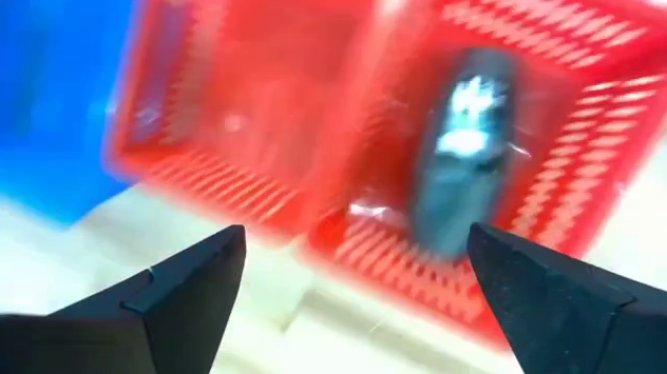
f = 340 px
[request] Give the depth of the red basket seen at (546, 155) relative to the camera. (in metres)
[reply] ~0.186 meters
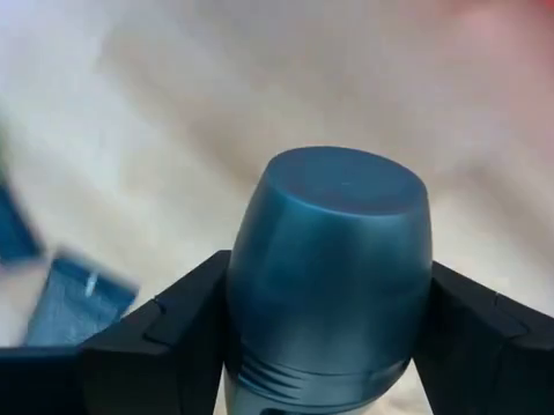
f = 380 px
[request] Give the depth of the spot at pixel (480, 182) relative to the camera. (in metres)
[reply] ~0.176 meters
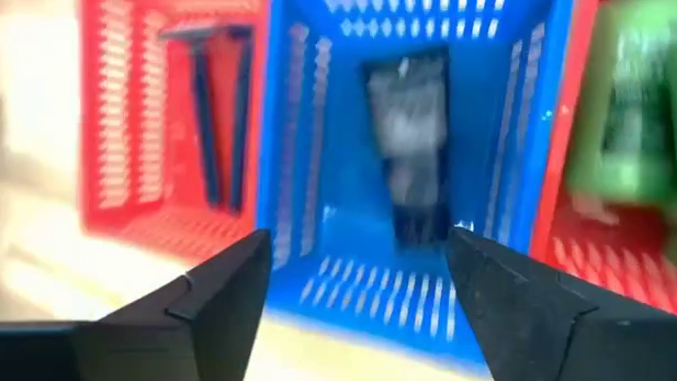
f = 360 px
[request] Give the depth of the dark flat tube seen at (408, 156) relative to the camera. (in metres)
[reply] ~0.170 meters
